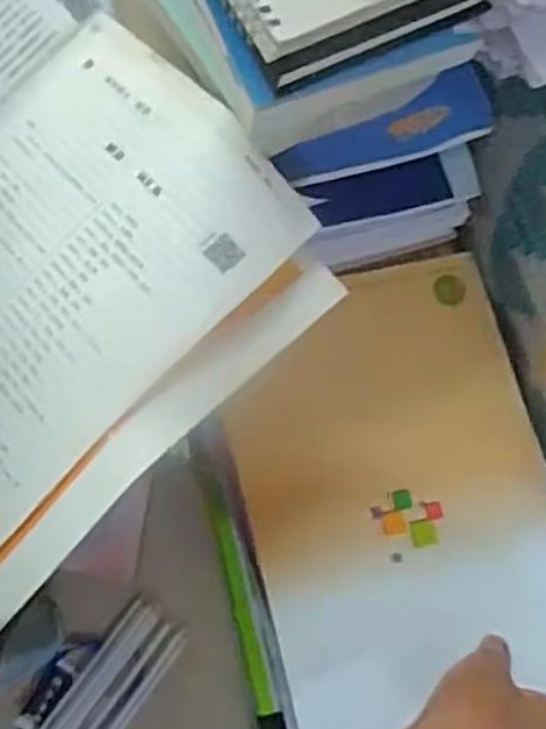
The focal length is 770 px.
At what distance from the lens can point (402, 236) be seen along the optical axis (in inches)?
21.72

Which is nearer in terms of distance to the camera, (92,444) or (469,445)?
(92,444)

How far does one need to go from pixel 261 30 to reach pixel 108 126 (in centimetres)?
11.9

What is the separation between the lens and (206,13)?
0.415m

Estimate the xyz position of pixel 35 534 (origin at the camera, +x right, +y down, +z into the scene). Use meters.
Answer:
(-0.124, 0.087, 0.395)

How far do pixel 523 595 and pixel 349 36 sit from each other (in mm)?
364

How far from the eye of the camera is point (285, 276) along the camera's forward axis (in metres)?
0.433

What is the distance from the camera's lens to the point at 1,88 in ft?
1.502

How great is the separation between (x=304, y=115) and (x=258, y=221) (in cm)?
6.7

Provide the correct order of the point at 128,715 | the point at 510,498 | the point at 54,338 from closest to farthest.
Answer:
the point at 54,338 < the point at 510,498 < the point at 128,715

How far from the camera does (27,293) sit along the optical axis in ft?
1.373

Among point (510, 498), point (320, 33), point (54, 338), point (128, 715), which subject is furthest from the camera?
point (128, 715)

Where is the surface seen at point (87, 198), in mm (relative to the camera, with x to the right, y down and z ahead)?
(-107, -96, 424)

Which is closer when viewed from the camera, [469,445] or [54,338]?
[54,338]

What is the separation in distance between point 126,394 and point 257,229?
4.38 inches

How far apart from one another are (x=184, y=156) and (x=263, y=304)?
9.2cm

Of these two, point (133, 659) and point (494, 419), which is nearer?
point (494, 419)

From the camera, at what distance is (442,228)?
0.562 metres

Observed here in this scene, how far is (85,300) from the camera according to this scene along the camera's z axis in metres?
0.408

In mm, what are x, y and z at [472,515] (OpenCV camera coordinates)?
(128, 96, 539)

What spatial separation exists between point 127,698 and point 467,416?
0.467 meters

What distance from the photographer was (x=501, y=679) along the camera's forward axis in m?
0.468

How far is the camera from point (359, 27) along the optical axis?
37.6 centimetres
